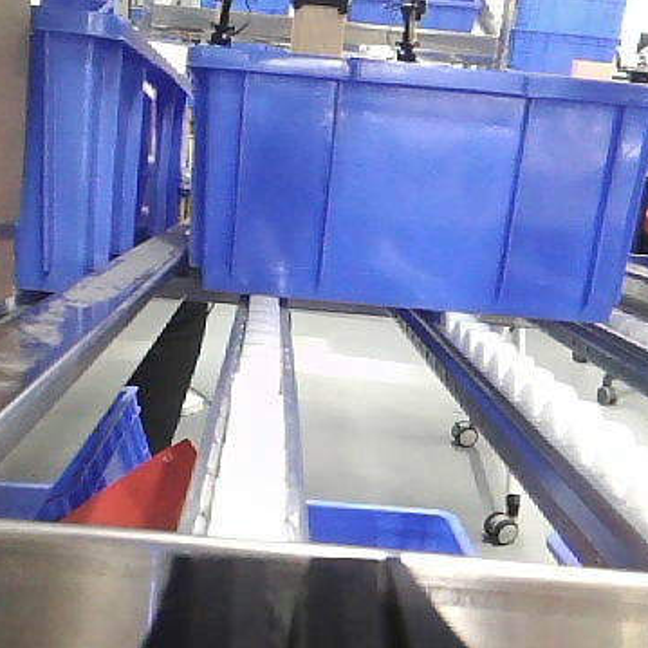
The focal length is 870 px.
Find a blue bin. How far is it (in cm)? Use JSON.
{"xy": [453, 188], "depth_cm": 65.2}
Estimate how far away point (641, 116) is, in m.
0.639
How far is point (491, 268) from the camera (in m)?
0.672
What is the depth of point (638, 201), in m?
0.664
